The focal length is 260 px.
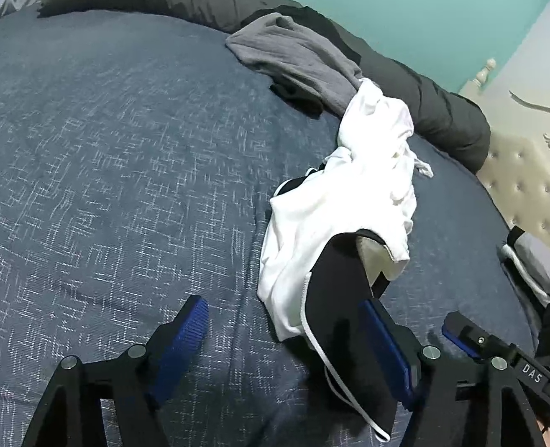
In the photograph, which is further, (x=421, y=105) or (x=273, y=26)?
(x=421, y=105)

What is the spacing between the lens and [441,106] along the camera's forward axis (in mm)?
728

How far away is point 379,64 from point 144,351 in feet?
3.013

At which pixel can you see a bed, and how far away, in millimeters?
[94,162], 169 millimeters

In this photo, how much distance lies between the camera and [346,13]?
76.3 cm

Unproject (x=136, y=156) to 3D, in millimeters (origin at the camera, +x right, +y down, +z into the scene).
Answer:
(-119, -57, 193)

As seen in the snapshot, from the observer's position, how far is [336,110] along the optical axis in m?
0.484

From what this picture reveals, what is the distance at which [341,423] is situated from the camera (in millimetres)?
140

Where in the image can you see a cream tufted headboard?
(533, 177)

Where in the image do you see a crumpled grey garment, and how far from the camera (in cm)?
(294, 57), 46.5 cm

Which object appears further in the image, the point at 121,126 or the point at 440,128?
the point at 440,128

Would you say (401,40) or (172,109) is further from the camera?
(401,40)

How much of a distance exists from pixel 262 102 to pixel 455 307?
0.419 metres

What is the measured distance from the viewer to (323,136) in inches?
15.36

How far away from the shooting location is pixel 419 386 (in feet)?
0.195

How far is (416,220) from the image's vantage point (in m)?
0.367

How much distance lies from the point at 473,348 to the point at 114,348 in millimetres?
249

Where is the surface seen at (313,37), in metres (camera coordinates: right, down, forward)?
(0.087, -0.446, 0.497)

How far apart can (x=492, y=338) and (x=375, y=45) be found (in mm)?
1164

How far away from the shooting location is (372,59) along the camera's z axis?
67.6 centimetres
